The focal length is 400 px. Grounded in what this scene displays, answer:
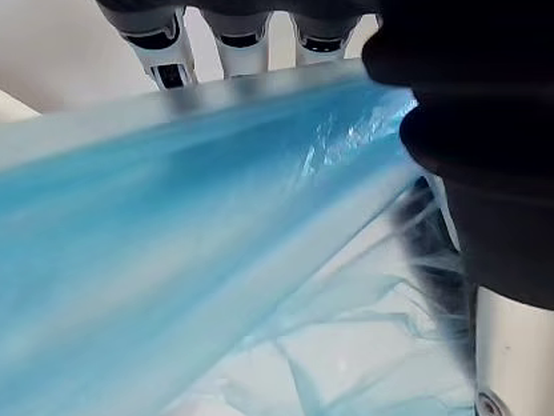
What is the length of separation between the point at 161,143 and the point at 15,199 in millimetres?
41

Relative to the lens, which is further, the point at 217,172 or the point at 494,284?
the point at 217,172

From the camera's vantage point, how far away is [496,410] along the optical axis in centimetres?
8.6

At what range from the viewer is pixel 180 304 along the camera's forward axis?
0.382ft

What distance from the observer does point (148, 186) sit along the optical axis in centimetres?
9.7

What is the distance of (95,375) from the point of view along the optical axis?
0.10 meters

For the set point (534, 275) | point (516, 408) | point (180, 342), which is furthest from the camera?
point (180, 342)

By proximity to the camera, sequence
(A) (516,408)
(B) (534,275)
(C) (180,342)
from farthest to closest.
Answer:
1. (C) (180,342)
2. (A) (516,408)
3. (B) (534,275)

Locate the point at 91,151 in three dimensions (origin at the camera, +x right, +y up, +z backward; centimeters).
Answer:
(-3.9, 1.2, -9.3)

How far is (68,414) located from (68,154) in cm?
6.1

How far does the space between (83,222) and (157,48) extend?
5.8 centimetres

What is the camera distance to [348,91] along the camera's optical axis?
4.71 inches

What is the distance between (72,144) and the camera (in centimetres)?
13.1

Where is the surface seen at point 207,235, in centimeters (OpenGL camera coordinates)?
(-1.7, -0.7, -10.6)

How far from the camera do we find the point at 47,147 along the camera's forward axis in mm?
127

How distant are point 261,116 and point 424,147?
68 millimetres

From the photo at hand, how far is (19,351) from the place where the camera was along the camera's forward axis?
97mm

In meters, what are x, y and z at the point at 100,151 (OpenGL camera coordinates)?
(-0.038, 0.012, -0.092)

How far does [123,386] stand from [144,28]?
3.49 inches

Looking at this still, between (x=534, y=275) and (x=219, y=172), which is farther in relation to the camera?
(x=219, y=172)

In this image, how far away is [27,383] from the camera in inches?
3.83

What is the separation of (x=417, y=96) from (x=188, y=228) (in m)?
0.07
